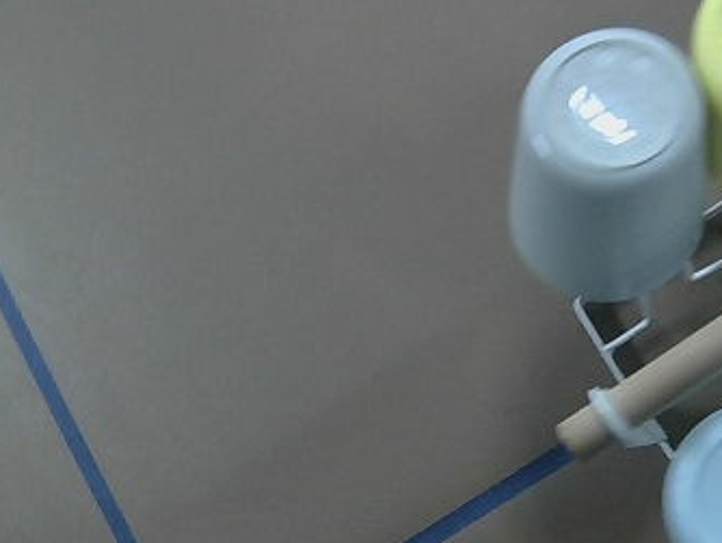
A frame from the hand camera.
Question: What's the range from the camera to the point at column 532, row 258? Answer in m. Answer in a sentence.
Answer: The image puts the point at column 532, row 258 at a depth of 0.371 m.

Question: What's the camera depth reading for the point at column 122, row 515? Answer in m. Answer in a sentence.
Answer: The depth at the point at column 122, row 515 is 0.539 m.

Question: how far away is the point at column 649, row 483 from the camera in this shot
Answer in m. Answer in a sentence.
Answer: The camera's distance to the point at column 649, row 483 comes out to 0.442 m.

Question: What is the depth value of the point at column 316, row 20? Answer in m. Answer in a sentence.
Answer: From where the picture was taken, the point at column 316, row 20 is about 0.537 m away.

